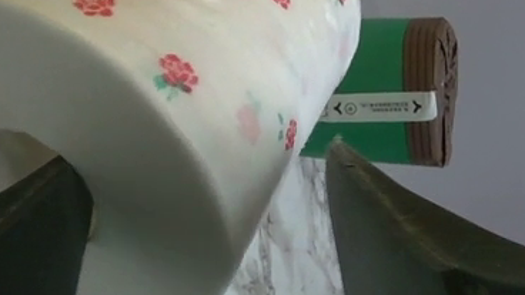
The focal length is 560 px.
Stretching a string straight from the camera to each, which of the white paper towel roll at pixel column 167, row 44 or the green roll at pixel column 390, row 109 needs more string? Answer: the green roll
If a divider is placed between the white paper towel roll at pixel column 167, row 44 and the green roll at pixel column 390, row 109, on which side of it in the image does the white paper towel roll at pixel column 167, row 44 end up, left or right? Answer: left
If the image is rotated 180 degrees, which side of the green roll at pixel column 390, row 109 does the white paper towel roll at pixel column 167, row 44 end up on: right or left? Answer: right
